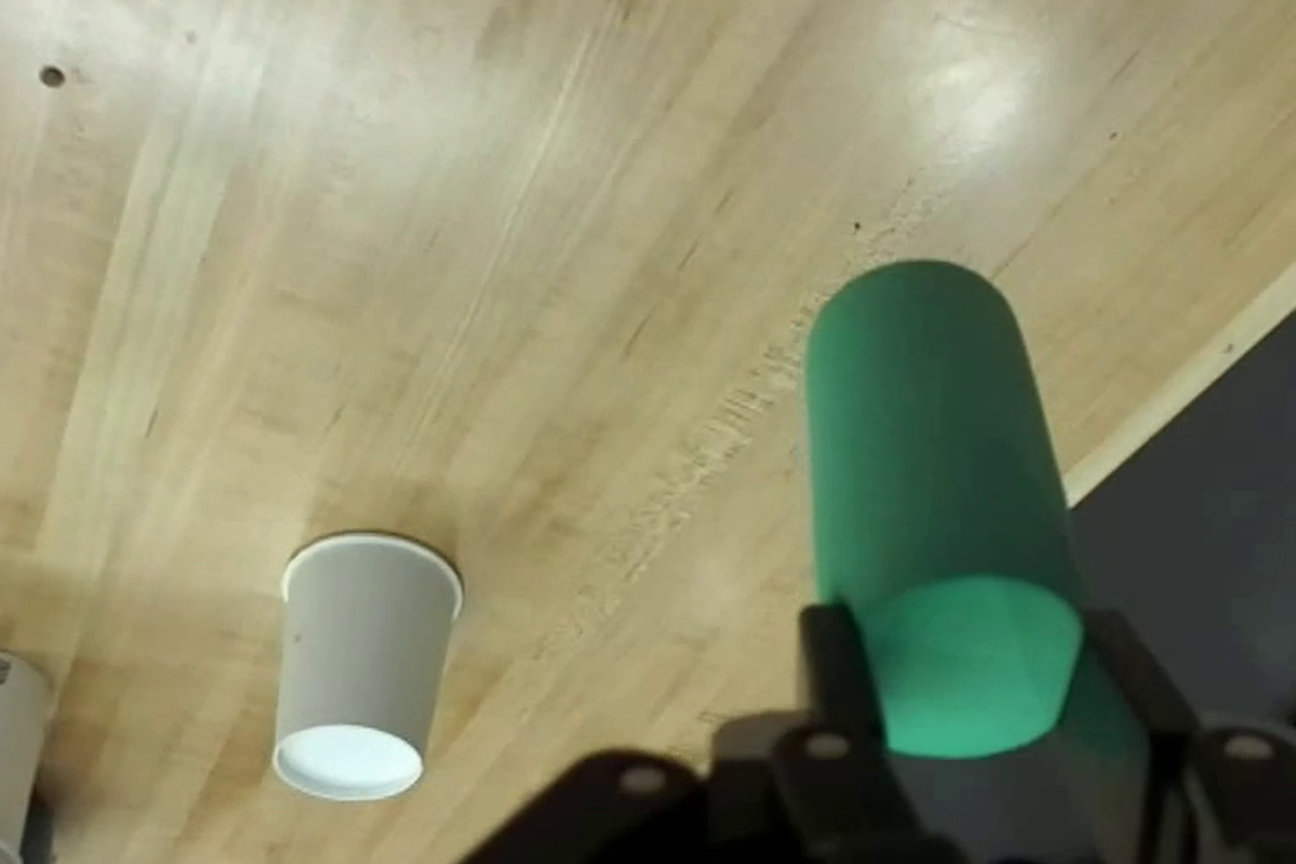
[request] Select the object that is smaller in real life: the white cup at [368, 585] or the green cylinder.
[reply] the green cylinder
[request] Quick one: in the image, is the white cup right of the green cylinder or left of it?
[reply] left
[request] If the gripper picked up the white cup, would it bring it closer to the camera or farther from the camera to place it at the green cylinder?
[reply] closer
